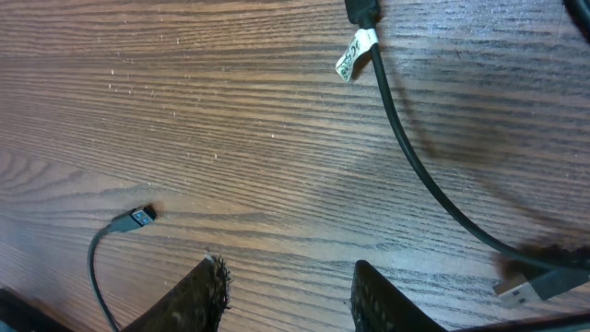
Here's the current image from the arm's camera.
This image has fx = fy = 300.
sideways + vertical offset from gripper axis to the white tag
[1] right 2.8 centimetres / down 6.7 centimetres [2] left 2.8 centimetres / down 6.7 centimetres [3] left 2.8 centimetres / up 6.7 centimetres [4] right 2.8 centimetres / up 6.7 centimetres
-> [4]
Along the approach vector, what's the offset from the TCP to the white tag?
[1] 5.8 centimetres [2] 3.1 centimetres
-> [1]
